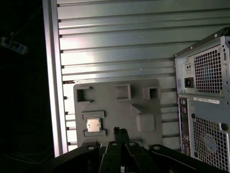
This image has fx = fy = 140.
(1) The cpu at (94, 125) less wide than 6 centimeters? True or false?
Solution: True.
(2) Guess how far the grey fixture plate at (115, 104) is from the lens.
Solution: 36.2 centimeters.
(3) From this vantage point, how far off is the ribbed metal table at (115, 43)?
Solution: 36.7 centimeters.
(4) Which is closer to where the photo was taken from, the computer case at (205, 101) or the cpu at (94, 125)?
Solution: The computer case.
